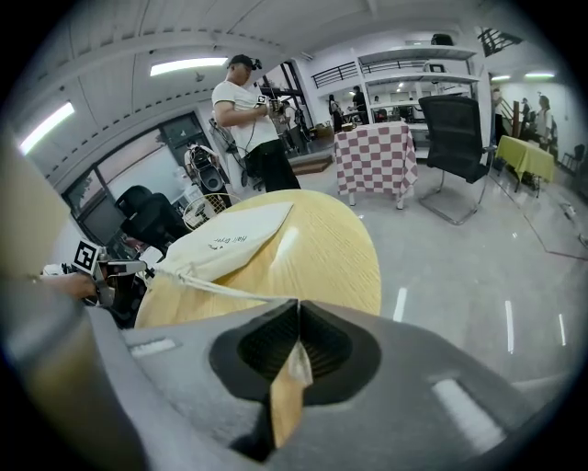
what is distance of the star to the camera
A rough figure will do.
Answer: There isn't a star in this view.
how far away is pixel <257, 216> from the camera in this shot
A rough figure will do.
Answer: 13 in
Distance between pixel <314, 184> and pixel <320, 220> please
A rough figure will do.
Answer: 93 in
